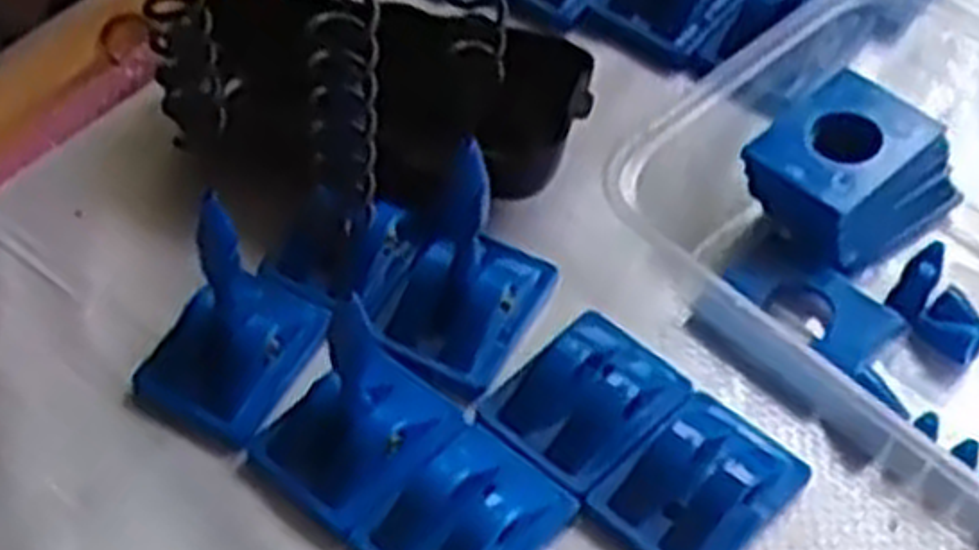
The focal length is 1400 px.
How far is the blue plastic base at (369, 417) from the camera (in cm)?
32.6
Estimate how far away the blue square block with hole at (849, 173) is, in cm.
36.0
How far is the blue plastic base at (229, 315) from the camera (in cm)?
33.2
